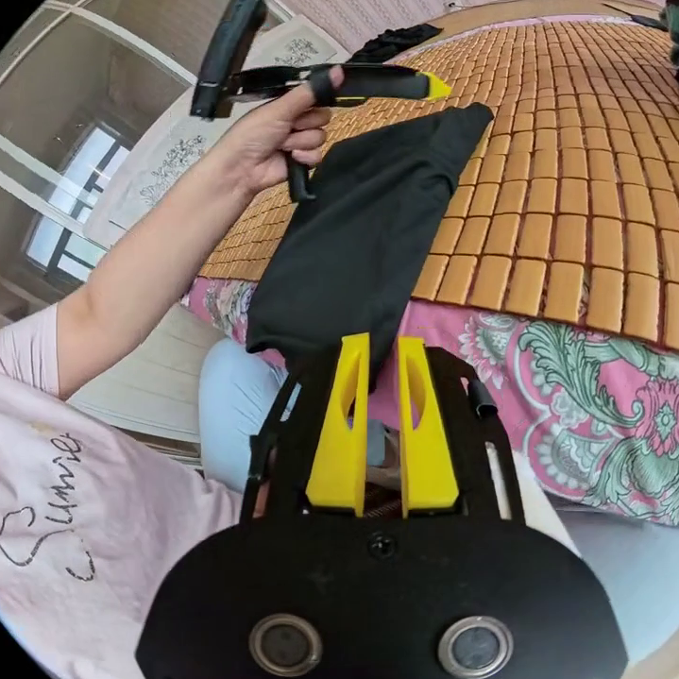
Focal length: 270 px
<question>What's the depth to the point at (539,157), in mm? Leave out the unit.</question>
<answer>174</answer>
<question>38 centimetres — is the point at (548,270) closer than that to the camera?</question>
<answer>yes</answer>
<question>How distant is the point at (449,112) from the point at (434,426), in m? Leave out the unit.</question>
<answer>0.360</answer>
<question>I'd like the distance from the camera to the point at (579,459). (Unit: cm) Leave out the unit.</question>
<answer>11.5</answer>
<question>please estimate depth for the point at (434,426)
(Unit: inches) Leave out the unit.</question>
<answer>2.8</answer>
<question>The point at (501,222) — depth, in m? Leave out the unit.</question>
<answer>0.186</answer>
